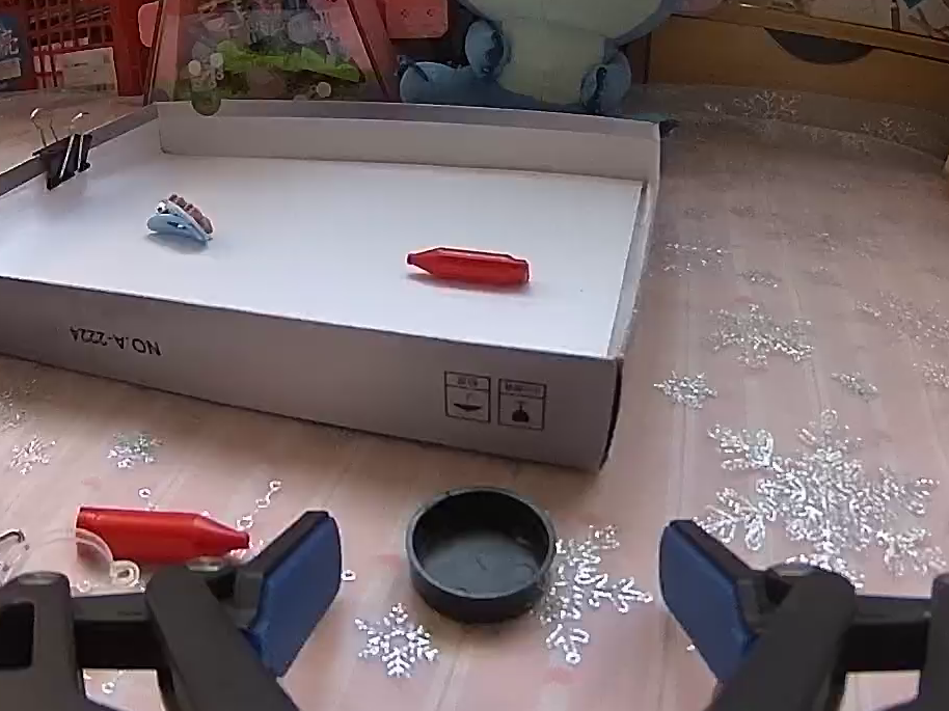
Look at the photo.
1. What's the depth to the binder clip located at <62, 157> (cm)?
~34.9cm
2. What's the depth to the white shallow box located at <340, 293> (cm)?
~28.1cm
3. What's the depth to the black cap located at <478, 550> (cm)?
~17.1cm
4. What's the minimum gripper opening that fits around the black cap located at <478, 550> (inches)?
~1.3in
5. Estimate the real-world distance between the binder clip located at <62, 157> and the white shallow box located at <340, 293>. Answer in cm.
~19.9cm
